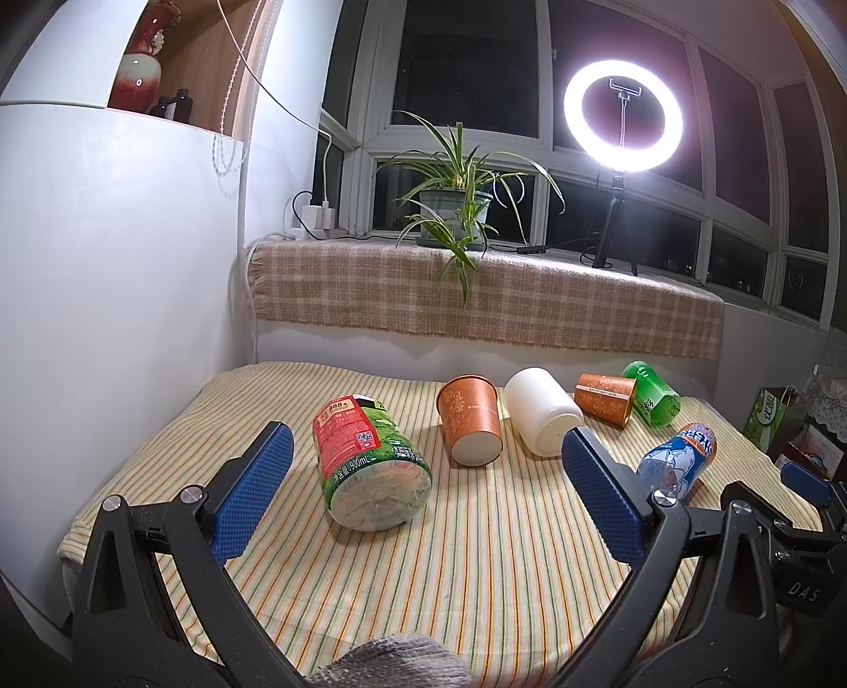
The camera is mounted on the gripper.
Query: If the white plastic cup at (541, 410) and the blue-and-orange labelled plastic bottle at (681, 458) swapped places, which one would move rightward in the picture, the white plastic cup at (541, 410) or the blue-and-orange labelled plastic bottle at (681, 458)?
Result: The white plastic cup.
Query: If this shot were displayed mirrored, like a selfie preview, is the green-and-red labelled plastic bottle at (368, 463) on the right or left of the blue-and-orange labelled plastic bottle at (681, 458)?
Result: Right.
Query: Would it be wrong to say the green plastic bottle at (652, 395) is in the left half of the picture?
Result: Yes.
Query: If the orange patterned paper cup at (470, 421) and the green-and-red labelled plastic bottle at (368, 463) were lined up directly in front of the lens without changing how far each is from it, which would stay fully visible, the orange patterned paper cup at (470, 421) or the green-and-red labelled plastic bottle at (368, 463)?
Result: The green-and-red labelled plastic bottle.
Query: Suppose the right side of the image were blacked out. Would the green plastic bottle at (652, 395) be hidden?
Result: Yes.
